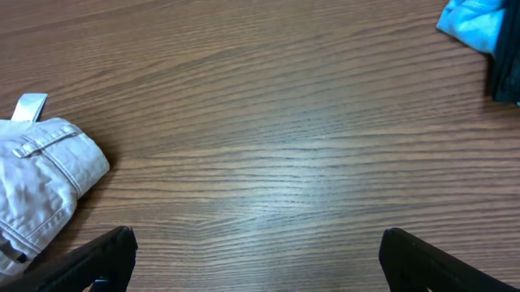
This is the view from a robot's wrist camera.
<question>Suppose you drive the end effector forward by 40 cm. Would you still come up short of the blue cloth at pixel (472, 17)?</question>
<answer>no</answer>
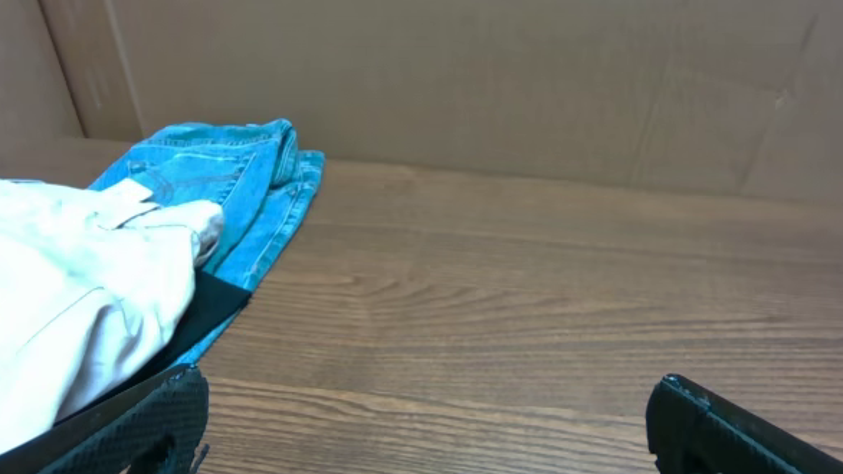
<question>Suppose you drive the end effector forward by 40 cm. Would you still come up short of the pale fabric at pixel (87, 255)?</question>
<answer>no</answer>
